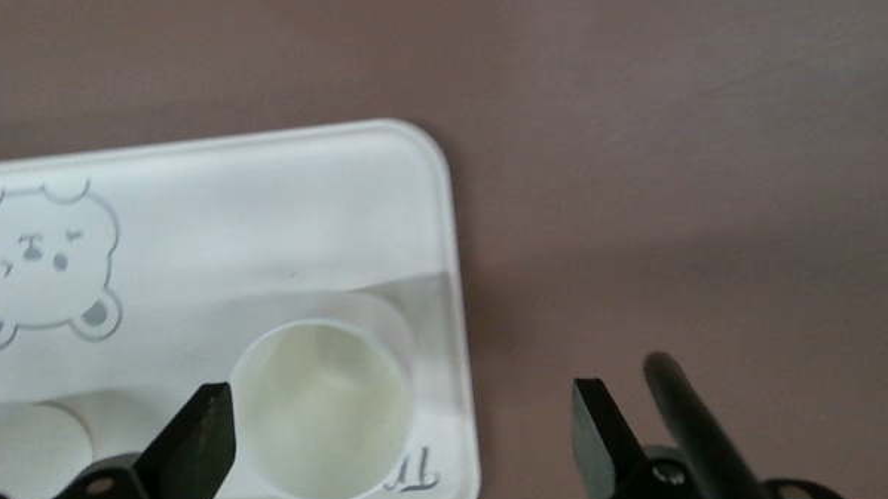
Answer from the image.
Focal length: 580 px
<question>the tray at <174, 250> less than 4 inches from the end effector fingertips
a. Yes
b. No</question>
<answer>b.</answer>
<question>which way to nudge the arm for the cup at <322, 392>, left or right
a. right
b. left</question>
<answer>b.</answer>
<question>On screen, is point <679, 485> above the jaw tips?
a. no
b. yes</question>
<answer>a.</answer>
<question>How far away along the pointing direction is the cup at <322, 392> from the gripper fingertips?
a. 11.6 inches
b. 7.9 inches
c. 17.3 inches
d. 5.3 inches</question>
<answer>d.</answer>
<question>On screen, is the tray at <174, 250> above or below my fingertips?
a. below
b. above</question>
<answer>b.</answer>
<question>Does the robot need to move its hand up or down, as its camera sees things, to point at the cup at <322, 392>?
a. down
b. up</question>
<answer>a.</answer>
